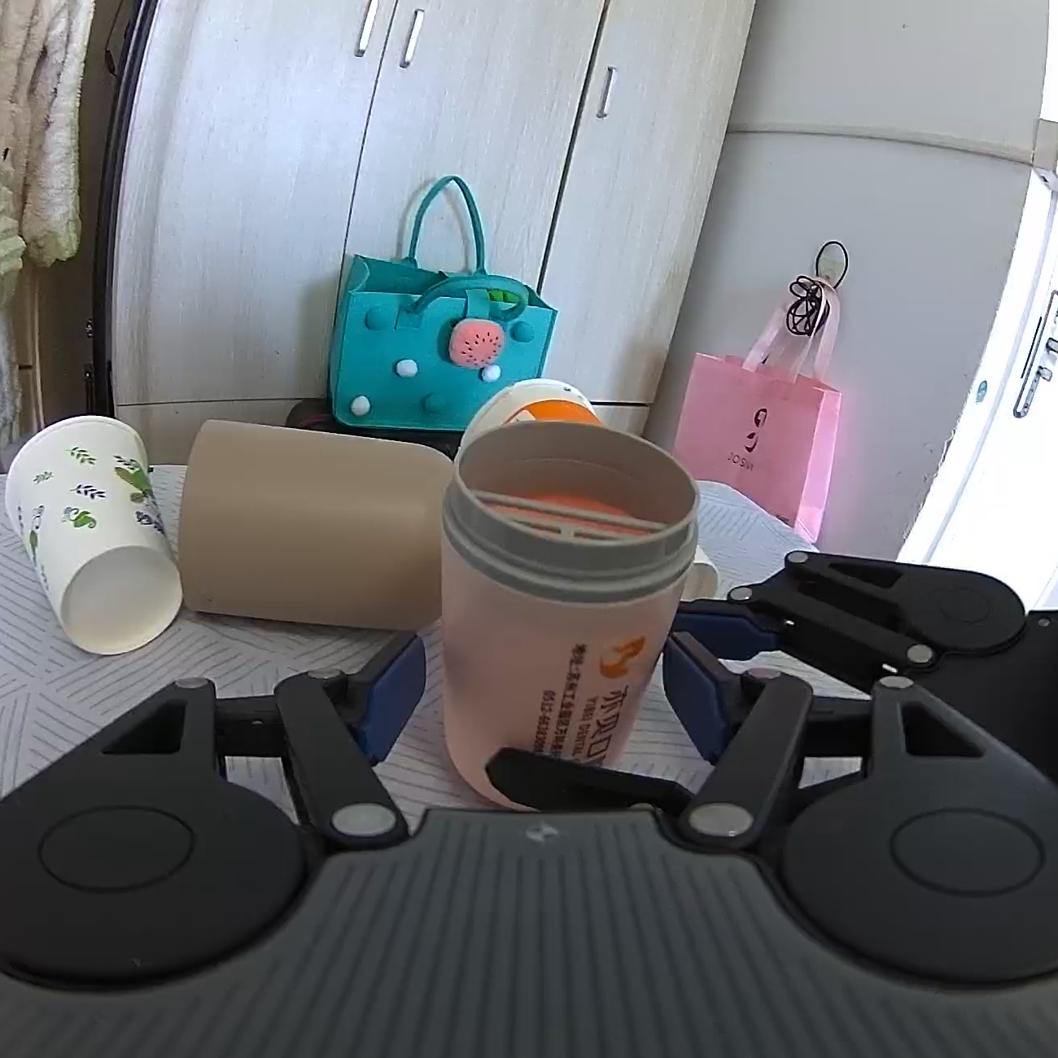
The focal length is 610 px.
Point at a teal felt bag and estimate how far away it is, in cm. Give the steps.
Location: (442, 351)
Opposite edges: (328, 391), (495, 273)
Size in the image = sqrt((495 - 328)^2 + (391 - 273)^2) = 204 px
Real size: about 26.8 cm
Depth = focal length * real size / size in the image = 610 * 26.8 / 204 = 80.1 cm
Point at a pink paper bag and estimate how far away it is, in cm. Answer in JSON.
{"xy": [759, 440], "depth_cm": 92.9}
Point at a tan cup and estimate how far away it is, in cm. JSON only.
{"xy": [312, 534], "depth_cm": 19.8}
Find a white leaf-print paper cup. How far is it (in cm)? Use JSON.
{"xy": [96, 534], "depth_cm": 16.3}
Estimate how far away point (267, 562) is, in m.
0.19
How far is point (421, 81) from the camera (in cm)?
72.1
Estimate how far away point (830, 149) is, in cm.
83.2
